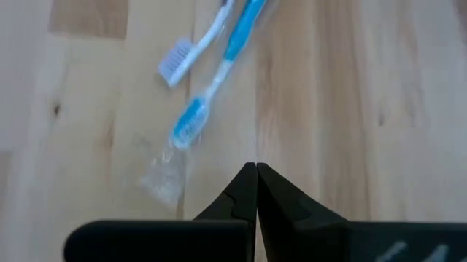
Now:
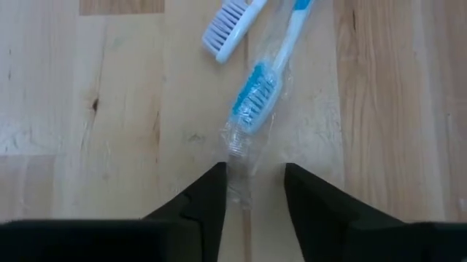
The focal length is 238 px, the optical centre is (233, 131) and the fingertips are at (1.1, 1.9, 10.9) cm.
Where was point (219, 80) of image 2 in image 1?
[167, 100]
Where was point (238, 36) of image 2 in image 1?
[183, 71]
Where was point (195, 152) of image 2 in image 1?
[143, 155]
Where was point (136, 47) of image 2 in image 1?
[98, 66]
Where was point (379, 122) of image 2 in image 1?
[282, 137]
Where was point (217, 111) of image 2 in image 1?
[163, 125]
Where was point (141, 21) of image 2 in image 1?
[105, 45]
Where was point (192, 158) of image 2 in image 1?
[139, 159]
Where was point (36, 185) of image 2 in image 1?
out of view
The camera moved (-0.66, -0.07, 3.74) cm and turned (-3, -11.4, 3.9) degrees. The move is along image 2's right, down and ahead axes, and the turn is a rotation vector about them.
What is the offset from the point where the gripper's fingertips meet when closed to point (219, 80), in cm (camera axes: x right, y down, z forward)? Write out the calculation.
Same point in image 1: (167, 100)
Lens distortion: small
Corrected for the turn = (167, 100) rotated by (3, 11.4, -3.9) degrees = (213, 91)
Parallax in y = 91 − 80 = 11 px
Pixels from centre = 91 − 131 = -40 px
Depth = (focal length × move down − pixels from centre × move ahead) / parallax = (238 × (-0.07) − (-40) × 3.74) / 11 = (-16.66 − (-149.6)) / 11 = 132.94 / 11 = 12.1 cm
Right of the camera = (x − centre x) × depth / focal length = (219 − 233) × 12.1 / 238 = -0.7 cm
Down from the camera = (y − centre y) × depth / focal length = (80 − 131) × 12.1 / 238 = -2.6 cm
Offset = (right, down, depth) − fingertips = (-0.7, -2.6, 12.1) − (1.1, 1.9, 10.9) = (-1.8, -4.5, 1.2) cm
Between the fingers? no
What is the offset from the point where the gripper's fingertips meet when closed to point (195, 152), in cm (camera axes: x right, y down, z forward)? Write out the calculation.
Same point in image 1: (143, 155)
Lens distortion: small
Corrected for the turn = (143, 155) rotated by (3, 11.4, -3.9) degrees = (195, 146)
Parallax in y = 146 − 152 = -6 px, too small to triangulate
Estimated depth ≈ 11.3 cm
Right of the camera = (x − centre x) × depth / focal length = (195 − 233) × 11.3 / 238 = -1.8 cm
Down from the camera = (y − centre y) × depth / focal length = (152 − 131) × 11.3 / 238 = 1.0 cm
Offset = (right, down, depth) − fingertips = (-1.8, 1.0, 11.3) − (1.1, 1.9, 10.9) = (-2.9, -0.9, 0.4) cm
Between the fingers? maybe
